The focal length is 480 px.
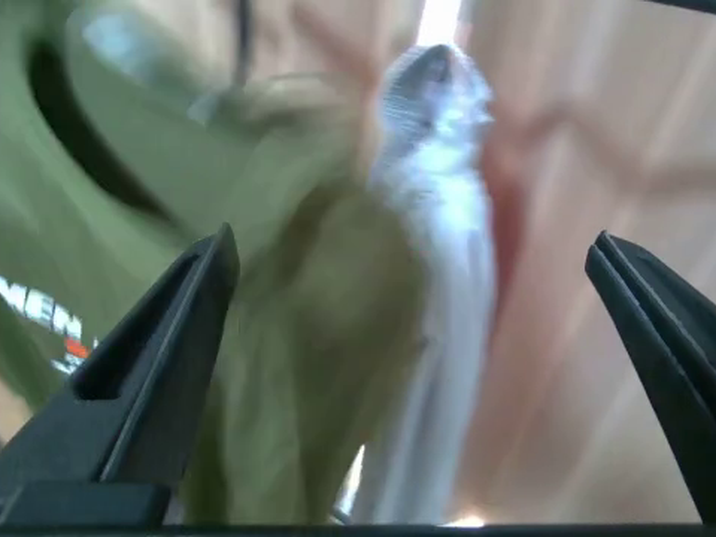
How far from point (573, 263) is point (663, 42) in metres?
0.284

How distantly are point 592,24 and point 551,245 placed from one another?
0.903 ft

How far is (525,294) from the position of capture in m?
0.710

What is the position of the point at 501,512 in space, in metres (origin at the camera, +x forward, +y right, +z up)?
(1.055, 0.320, -0.543)

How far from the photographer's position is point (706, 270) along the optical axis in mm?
561

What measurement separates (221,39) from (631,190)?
1.963ft

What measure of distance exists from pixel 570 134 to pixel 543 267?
0.194 meters

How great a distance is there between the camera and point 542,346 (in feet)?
2.452

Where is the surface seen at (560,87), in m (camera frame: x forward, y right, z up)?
(0.539, 0.231, 0.207)

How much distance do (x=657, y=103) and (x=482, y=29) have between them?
20.6 cm

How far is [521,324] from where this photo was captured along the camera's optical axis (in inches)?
29.13

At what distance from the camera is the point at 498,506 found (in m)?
1.051

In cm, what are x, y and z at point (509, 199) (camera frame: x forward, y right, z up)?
(64.8, 20.6, 9.4)

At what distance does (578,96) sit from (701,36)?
0.124 metres

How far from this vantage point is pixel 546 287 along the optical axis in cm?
68.7

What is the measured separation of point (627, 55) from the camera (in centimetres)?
48.6

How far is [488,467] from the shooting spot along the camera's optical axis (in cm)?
99.6

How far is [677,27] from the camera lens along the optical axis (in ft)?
1.476
